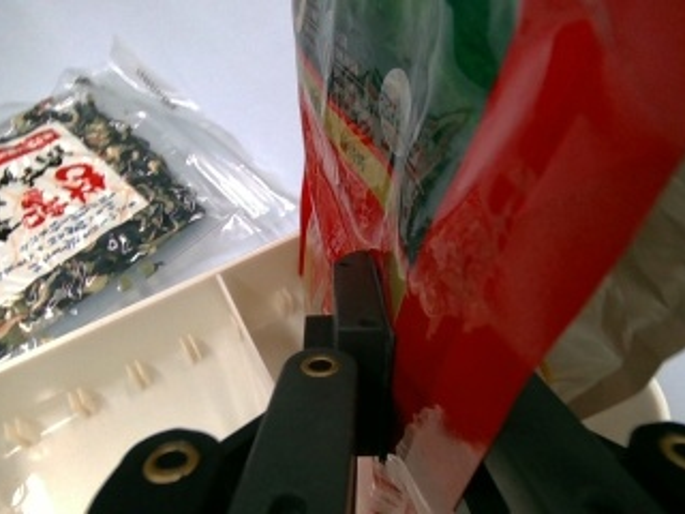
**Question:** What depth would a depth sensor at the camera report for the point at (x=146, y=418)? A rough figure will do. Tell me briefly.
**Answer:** I'd estimate 207 mm.

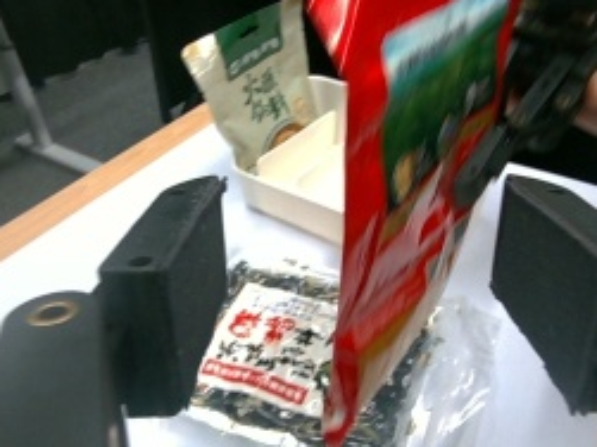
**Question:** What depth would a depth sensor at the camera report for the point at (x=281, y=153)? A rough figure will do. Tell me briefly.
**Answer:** I'd estimate 510 mm.

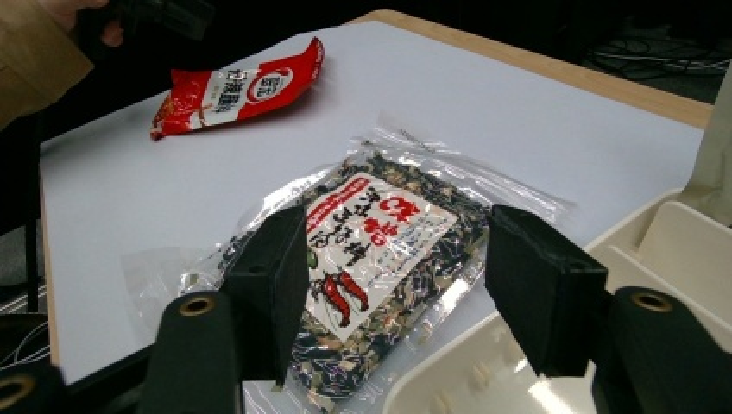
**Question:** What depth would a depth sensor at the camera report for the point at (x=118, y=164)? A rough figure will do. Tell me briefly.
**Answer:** I'd estimate 421 mm.

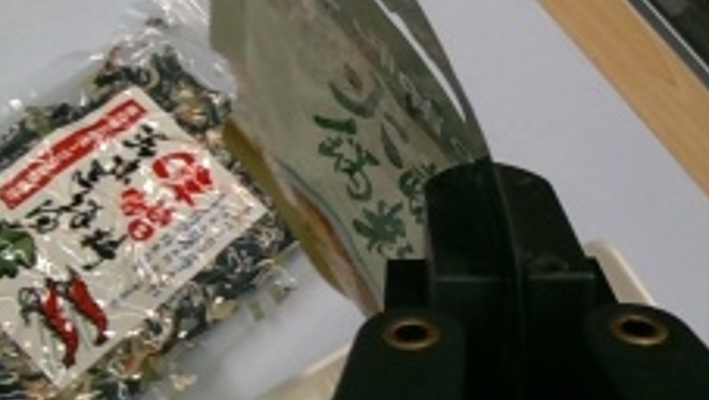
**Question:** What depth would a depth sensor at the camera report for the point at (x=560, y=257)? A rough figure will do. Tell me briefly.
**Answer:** I'd estimate 82 mm.

